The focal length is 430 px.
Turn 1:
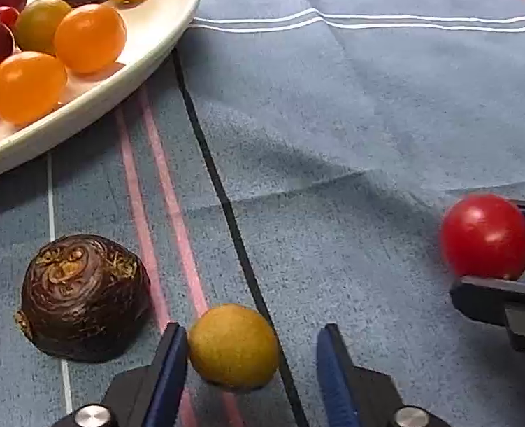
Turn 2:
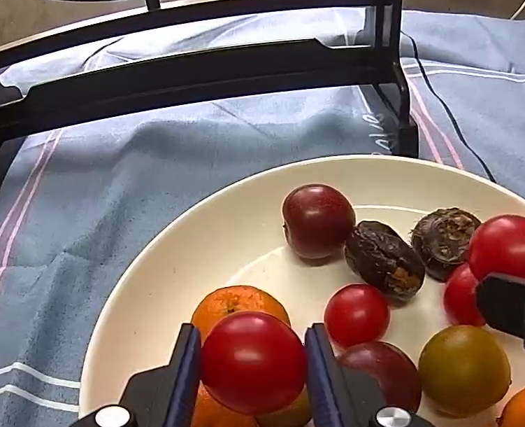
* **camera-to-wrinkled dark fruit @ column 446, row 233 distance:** 8.2 inches
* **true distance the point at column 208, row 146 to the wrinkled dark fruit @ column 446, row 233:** 7.4 inches
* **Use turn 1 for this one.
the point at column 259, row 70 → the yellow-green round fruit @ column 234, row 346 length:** 6.1 inches
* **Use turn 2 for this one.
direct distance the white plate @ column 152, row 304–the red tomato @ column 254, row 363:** 4.3 inches
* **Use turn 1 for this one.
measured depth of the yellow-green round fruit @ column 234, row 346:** 4.5 inches
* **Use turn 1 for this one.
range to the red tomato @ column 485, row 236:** 4.5 inches
